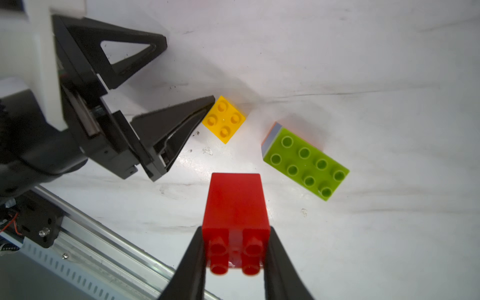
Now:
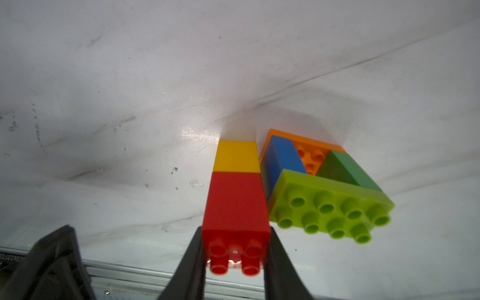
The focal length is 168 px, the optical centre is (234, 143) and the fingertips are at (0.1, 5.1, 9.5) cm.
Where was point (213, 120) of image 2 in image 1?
[239, 102]
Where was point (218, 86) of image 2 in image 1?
[250, 81]
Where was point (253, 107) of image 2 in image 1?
[268, 102]
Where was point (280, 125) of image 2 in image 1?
[282, 120]
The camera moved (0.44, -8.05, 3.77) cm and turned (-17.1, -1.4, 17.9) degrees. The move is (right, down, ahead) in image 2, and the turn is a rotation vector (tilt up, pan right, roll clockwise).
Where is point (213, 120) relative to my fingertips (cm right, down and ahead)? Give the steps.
In image 1: (239, 102)
Lens distortion: small
Without the rotation = (239, 102) rotated by (17.1, 1.4, -17.9) degrees = (221, 44)
Parallax in y = 44 - 120 = -76 px
Pixels from centre = 44 - 143 = -99 px
Depth = (focal length * move down - pixels from centre * move ahead) / parallax = (168 * (-8.05) - (-99) * 3.77) / (-76) = (-1352.4 - (-373.23)) / (-76) = -979.17 / (-76) = 12.9 cm
Right of the camera = (x - centre x) * depth / focal length = (213 - 234) * 12.9 / 168 = -1.6 cm
Down from the camera = (y - centre y) * depth / focal length = (120 - 143) * 12.9 / 168 = -1.8 cm
From the fingertips = (right, down, depth) - fingertips = (-1.6, -1.8, 12.9) - (0.1, 5.1, 9.5) = (-1.7, -6.9, 3.4) cm
Is that point where the fingertips would close? no
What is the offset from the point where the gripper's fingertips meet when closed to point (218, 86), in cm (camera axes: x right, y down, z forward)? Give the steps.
In image 1: (250, 81)
Lens distortion: small
Without the rotation = (250, 81) rotated by (17.1, 1.4, -17.9) degrees = (225, 12)
Parallax in y = 12 - 86 = -74 px
Pixels from centre = 12 - 143 = -131 px
Depth = (focal length * move down - pixels from centre * move ahead) / parallax = (168 * (-8.05) - (-131) * 3.77) / (-74) = (-1352.4 - (-493.87)) / (-74) = -858.53 / (-74) = 11.6 cm
Right of the camera ≈ -1.1 cm
Down from the camera ≈ -3.7 cm
From the fingertips = (right, down, depth) - fingertips = (-1.1, -3.7, 11.6) - (0.1, 5.1, 9.5) = (-1.2, -8.8, 2.1) cm
Is that point where the fingertips would close? no
